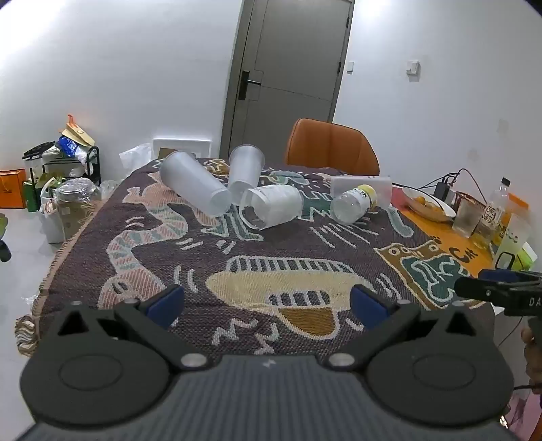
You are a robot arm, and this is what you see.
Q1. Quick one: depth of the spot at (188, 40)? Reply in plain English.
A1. About 140.9 centimeters from the camera.

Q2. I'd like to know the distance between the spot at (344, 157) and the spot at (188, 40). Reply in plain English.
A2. Straight line: 143.1 centimeters.

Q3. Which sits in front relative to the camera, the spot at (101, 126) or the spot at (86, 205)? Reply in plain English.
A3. The spot at (86, 205) is closest.

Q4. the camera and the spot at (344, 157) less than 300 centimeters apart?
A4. yes

